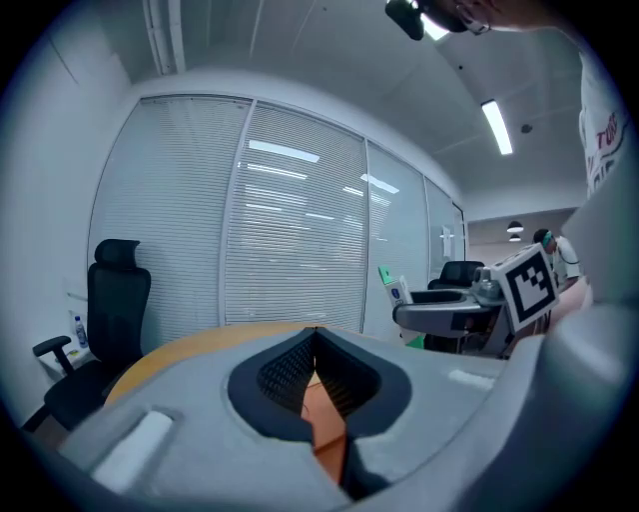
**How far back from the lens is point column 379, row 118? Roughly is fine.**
I'd say 1.52 m.

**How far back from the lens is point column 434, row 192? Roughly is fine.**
I'd say 1.93 m.

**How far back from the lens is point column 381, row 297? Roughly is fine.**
I'd say 1.34 m.

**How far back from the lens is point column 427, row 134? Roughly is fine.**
I'd say 2.00 m.

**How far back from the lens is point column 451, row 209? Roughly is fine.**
I'd say 2.22 m.

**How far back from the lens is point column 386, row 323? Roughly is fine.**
I'd say 1.37 m.

